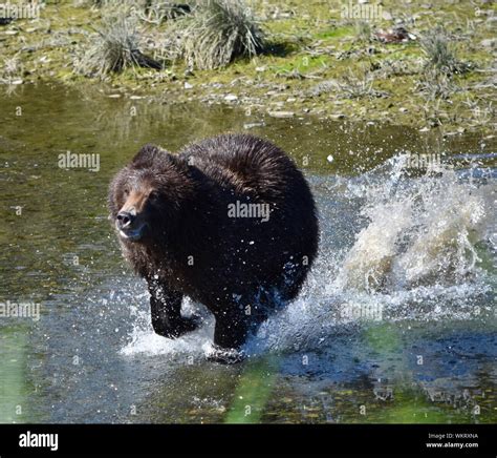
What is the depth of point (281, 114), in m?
13.23
